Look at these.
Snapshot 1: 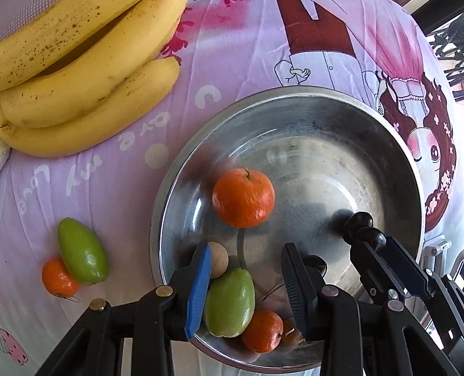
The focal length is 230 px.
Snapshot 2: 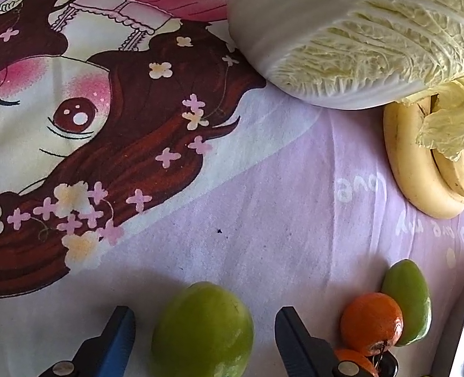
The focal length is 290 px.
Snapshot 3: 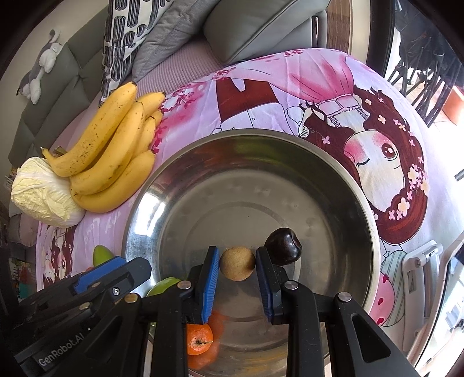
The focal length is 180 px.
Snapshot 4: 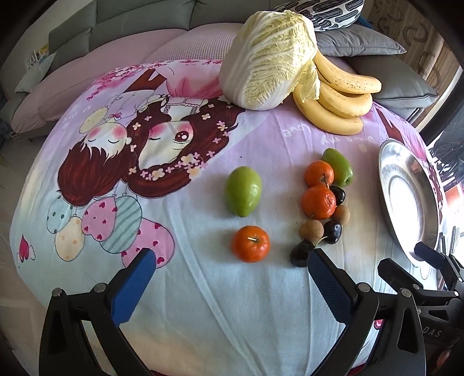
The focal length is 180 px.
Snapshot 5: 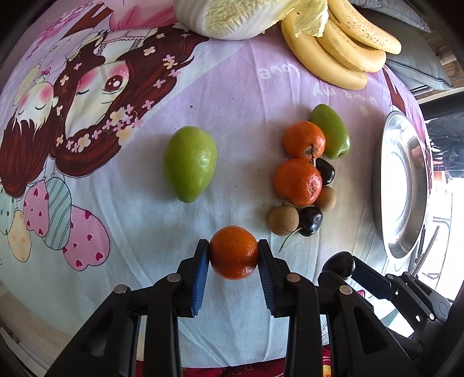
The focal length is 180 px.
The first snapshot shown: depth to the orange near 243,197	134 mm.
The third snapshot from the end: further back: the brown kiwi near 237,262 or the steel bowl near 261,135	The steel bowl.
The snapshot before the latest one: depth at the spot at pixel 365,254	178 mm.
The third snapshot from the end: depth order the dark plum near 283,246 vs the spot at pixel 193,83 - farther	The spot at pixel 193,83.
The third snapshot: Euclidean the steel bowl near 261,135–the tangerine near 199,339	187 mm.
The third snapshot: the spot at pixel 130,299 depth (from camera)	64 mm.
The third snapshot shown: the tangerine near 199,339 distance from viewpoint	119 mm.
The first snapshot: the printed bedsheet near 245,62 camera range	173 mm.
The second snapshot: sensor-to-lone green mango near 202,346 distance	89 mm.
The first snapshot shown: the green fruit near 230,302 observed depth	139 mm.
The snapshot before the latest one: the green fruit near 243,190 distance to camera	177 mm.
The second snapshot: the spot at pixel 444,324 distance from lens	189 mm.
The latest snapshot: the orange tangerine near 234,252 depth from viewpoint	105 mm.
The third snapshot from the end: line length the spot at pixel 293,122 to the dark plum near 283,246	141 mm.
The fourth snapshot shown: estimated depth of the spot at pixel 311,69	163 mm.
